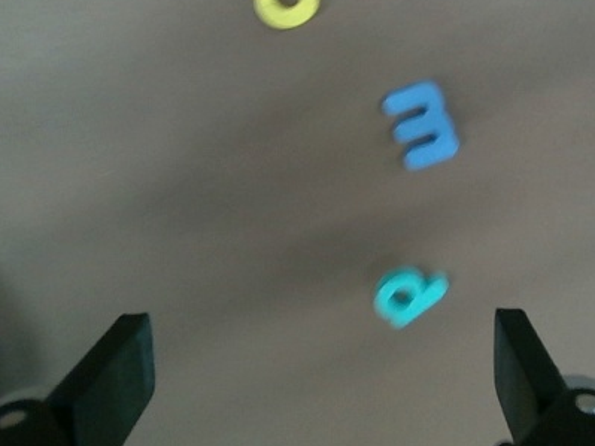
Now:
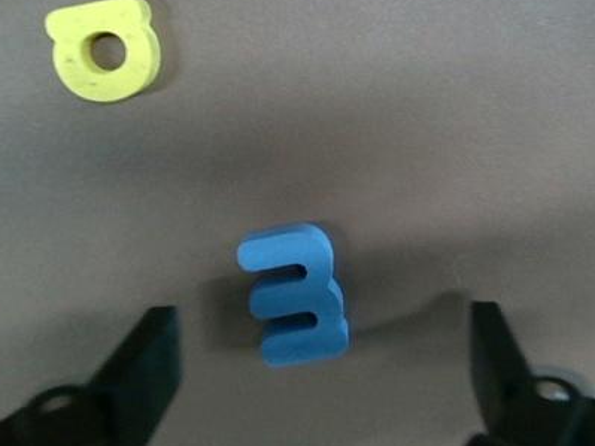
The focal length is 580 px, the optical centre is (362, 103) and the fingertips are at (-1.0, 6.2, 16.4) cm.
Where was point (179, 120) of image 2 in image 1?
[336, 30]
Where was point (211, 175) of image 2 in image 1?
[359, 60]
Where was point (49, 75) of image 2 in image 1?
[255, 16]
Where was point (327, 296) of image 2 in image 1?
[442, 122]
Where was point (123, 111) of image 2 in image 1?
[301, 31]
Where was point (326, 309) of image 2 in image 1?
[442, 130]
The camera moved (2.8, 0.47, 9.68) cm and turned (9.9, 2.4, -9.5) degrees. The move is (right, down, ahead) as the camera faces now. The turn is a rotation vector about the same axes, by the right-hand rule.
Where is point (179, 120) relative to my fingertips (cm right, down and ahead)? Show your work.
In image 1: (336, 30)
Lens distortion: small
Corrected for the turn = (336, 30) rotated by (-9.9, -2.4, 9.5) degrees = (316, 125)
Shift in x = 316 − 179 = 137 px
Pixels from centre = 316 − 362 = -46 px
Depth = (focal length × move right − pixels from centre × move ahead) / shift = (580 × 2.8 − (-46) × 9.68) / 137 = (1624 − (-445.28)) / 137 = 2069.28 / 137 = 15.1 cm
Right of the camera = (x − centre x) × depth / focal length = (179 − 362) × 15.1 / 580 = -4.8 cm
Down from the camera = (y − centre y) × depth / focal length = (120 − 103) × 15.1 / 580 = 0.4 cm
From the fingertips = (right, down, depth) − fingertips = (-4.8, 0.4, 15.1) − (-1.0, 6.2, 16.4) = (-3.8, -5.8, -1.3) cm
Between the fingers? no
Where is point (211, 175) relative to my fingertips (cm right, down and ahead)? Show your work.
In image 1: (359, 60)
Lens distortion: small
Corrected for the turn = (359, 60) rotated by (-9.9, -2.4, 9.5) degrees = (334, 158)
Shift in x = 334 − 211 = 123 px
Pixels from centre = 334 − 362 = -28 px
Depth = (focal length × move right − pixels from centre × move ahead) / shift = (580 × 2.8 − (-28) × 9.68) / 123 = (1624 − (-271.04)) / 123 = 1895.04 / 123 = 15.4 cm
Right of the camera = (x − centre x) × depth / focal length = (211 − 362) × 15.4 / 580 = -4.0 cm
Down from the camera = (y − centre y) × depth / focal length = (175 − 103) × 15.4 / 580 = 1.9 cm
From the fingertips = (right, down, depth) − fingertips = (-4.0, 1.9, 15.4) − (-1.0, 6.2, 16.4) = (-3.0, -4.3, -1.0) cm
Between the fingers? no
